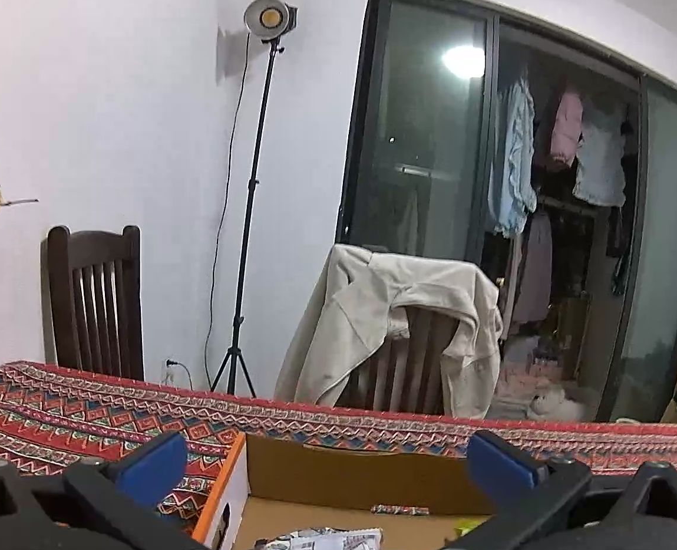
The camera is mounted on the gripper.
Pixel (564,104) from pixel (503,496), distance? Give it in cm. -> They're about 297.5 centimetres apart.
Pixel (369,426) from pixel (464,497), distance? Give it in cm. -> They're about 22.2 centimetres apart.
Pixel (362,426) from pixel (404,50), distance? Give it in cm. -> They're about 194.1 centimetres apart.
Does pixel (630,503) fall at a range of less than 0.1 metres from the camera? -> Yes.
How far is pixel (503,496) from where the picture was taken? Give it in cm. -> About 10.3 centimetres from the camera.
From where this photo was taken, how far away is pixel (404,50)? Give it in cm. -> Its depth is about 197.0 centimetres.
